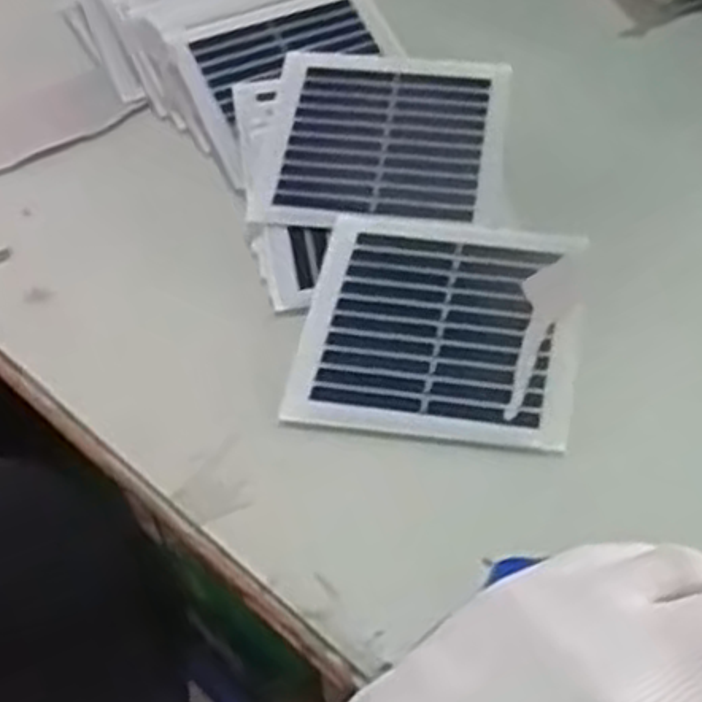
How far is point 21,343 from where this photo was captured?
1.373ft

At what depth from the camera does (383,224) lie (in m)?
0.429

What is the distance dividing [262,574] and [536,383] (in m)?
0.111

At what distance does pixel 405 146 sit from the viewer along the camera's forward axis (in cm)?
45.4

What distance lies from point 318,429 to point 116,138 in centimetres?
19.5

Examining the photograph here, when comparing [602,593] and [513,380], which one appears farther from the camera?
[513,380]

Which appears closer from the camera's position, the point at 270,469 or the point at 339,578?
the point at 339,578

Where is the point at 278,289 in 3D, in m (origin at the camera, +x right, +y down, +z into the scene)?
(-0.027, -0.022, 0.420)

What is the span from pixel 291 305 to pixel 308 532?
10.0 centimetres

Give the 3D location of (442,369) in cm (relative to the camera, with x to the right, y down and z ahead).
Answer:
(3.1, 0.6, 38.3)

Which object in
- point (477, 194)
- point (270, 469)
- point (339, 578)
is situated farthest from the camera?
point (477, 194)

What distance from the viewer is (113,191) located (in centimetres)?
47.3

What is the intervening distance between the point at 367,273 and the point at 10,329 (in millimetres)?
134

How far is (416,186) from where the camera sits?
1.442 feet

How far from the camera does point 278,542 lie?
345 millimetres

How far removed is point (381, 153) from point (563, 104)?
17.4 centimetres

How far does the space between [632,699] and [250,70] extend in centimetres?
34.8

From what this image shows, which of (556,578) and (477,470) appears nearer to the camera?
(556,578)

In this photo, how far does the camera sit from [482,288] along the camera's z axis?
403 mm

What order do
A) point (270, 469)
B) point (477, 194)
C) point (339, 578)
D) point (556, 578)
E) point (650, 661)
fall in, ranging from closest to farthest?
point (650, 661) < point (556, 578) < point (339, 578) < point (270, 469) < point (477, 194)

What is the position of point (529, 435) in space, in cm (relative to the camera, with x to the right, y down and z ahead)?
(5.8, 2.8, 36.3)

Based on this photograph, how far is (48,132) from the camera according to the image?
0.501 meters

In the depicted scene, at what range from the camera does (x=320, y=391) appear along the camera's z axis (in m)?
0.382
